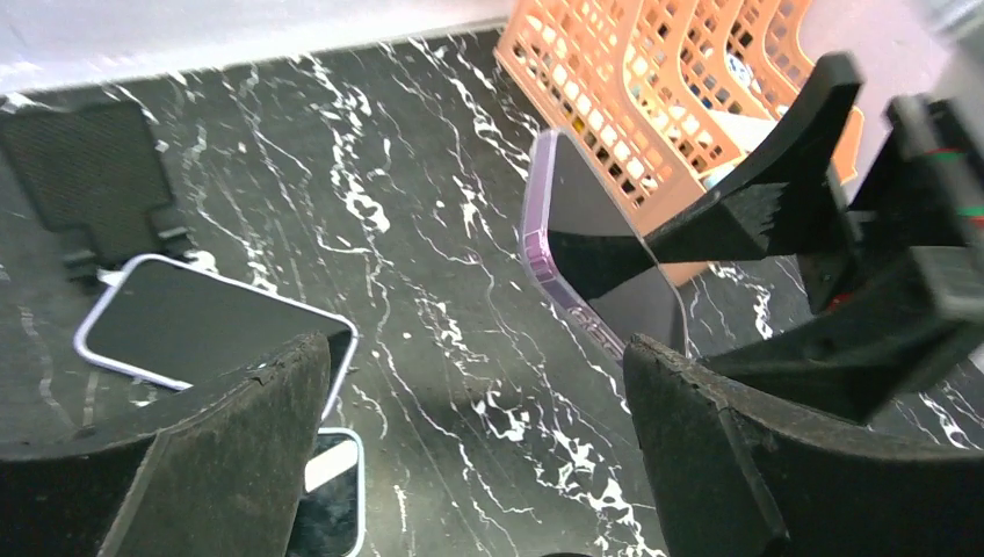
The gap from the gripper tips to the phone stand at pixel x=80, y=151 is around 26.9 centimeters.
